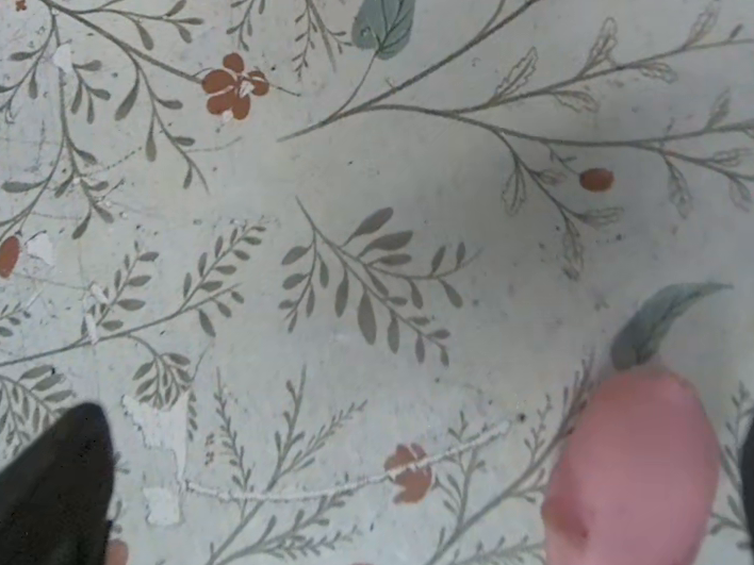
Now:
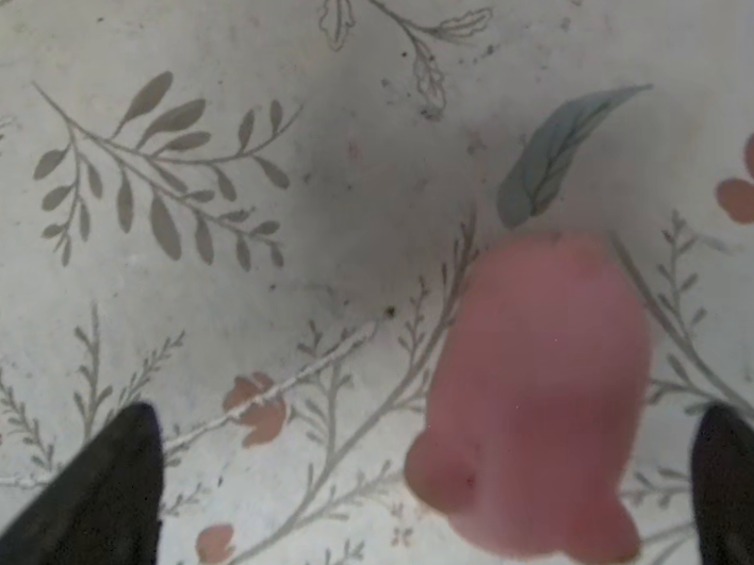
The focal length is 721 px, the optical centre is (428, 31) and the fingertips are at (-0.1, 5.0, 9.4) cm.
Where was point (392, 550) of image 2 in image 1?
out of view
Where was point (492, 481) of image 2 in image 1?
[599, 540]
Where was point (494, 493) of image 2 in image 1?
[600, 549]
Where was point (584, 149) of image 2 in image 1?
[678, 322]
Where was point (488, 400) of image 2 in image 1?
[601, 478]
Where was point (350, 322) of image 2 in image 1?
[490, 419]
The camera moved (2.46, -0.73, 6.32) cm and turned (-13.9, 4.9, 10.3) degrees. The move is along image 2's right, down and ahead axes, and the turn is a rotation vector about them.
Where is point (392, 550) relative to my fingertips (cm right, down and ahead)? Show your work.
In image 1: out of view, so can't triangulate
Estimated depth ≈ 12.7 cm
Right of the camera ≈ -0.6 cm
Down from the camera ≈ 8.6 cm
From the fingertips = (right, down, depth) − fingertips = (-0.6, 8.6, 12.7) − (-0.1, 5.0, 9.4) = (-0.5, 3.6, 3.3) cm
Is that point where the fingertips would close? no
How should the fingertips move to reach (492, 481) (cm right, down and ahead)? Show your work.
In image 1: (599, 540)
Lens distortion: small
Without the rotation = (599, 540) rotated by (13.9, -4.9, -10.3) degrees = (580, 280)
Disparity in y = 280 − 481 = -201 px
Pixels from centre = 280 − 31 = 249 px
Depth = (focal length × move down − pixels from centre × move ahead) ÷ disparity = (721 × (-0.73) − 249 × 6.32) ÷ (-201) = (-526.33 − 1573.68) ÷ (-201) = -2100.01 ÷ (-201) = 10.4 cm
Right of the camera ≈ 0.9 cm
Down from the camera ≈ 6.1 cm
From the fingertips = (right, down, depth) − fingertips = (0.9, 6.1, 10.4) − (-0.1, 5.0, 9.4) = (1.0, 1.1, 1.0) cm
Is that point where the fingertips would close? maybe
